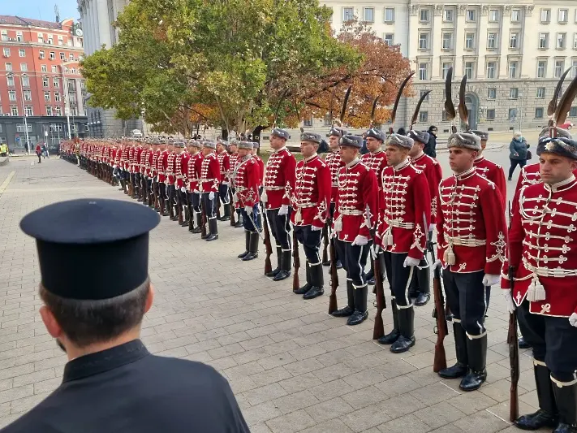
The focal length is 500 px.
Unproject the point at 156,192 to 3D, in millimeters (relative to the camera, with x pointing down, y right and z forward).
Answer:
(-749, -4212, 15883)

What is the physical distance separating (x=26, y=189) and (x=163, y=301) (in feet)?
62.3

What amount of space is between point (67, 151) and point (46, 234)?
181ft

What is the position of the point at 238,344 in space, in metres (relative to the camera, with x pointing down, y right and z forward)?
(1.48, -0.59, 5.81)

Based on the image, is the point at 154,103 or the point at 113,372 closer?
the point at 113,372

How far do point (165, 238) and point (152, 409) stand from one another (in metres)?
10.9

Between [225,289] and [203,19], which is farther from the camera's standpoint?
[203,19]

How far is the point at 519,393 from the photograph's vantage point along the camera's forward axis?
460cm

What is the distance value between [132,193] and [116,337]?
18952 millimetres

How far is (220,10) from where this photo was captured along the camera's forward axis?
1920 centimetres

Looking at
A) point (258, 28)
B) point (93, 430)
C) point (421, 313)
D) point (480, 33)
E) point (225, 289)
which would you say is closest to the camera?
point (93, 430)

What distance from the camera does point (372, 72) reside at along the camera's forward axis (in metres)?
30.9

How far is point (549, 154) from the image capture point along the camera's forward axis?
3716mm

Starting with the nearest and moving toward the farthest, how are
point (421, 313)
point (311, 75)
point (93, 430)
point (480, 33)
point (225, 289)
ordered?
point (93, 430)
point (421, 313)
point (225, 289)
point (311, 75)
point (480, 33)

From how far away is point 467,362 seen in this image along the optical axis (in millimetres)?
4908

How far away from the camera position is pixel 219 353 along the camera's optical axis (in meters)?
5.57

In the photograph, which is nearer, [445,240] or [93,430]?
[93,430]

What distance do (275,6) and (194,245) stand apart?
13.3 metres

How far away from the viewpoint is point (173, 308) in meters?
7.09

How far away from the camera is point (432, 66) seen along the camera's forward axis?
205ft

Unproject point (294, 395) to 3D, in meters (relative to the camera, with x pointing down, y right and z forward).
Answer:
(1.66, 0.06, 4.65)

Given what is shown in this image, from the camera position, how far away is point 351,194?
6.32 m

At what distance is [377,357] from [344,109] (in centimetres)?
441
